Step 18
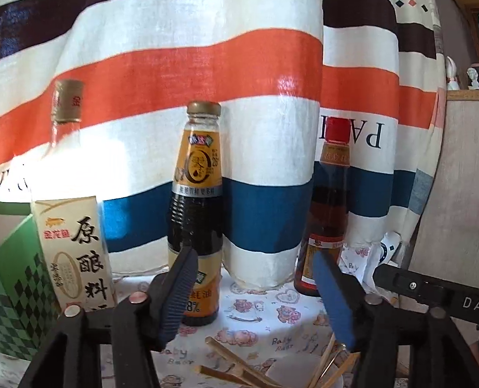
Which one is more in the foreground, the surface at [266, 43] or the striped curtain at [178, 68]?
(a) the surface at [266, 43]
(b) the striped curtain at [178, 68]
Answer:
a
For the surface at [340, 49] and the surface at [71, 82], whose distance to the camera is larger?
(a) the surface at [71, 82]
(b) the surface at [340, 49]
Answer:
b
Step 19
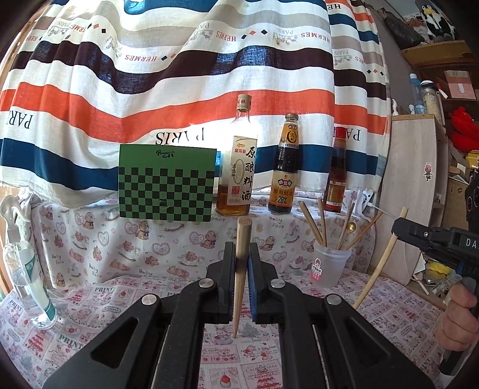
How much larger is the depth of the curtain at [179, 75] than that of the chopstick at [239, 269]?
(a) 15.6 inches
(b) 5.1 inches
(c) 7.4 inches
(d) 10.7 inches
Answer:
c
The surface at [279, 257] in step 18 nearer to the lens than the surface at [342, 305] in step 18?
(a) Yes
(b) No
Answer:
b
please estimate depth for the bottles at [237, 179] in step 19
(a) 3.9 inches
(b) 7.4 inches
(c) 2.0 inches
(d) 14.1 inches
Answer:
d
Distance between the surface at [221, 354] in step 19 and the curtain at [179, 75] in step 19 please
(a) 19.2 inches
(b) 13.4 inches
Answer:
a
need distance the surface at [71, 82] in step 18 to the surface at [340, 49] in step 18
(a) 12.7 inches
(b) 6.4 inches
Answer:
a
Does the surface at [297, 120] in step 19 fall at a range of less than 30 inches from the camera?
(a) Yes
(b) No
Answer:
a
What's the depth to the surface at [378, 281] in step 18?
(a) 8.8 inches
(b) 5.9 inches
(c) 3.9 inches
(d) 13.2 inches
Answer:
b
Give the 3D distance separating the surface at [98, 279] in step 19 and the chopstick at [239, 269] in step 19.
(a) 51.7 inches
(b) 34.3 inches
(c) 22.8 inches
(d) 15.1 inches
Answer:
d
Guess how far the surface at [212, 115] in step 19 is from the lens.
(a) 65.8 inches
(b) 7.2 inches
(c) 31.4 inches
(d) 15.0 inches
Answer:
d
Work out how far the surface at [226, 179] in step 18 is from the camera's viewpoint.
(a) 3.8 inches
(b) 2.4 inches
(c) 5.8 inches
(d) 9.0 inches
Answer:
d
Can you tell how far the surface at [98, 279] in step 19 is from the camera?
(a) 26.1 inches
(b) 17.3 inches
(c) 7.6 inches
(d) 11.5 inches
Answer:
d
